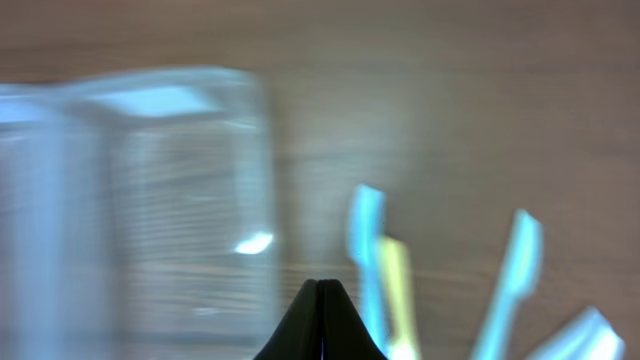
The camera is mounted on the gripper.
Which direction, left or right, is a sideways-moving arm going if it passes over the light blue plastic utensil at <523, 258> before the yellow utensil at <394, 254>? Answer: left
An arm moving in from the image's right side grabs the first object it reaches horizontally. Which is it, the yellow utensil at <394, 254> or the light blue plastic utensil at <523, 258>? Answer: the light blue plastic utensil
